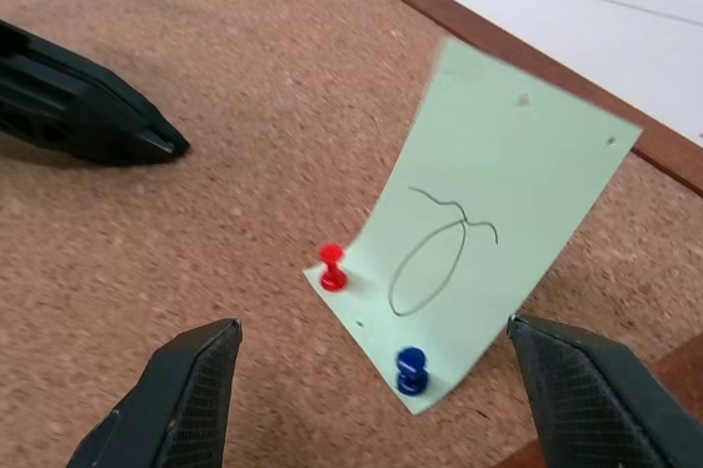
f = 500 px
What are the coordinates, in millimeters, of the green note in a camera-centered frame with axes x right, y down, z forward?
(42, -21, 118)

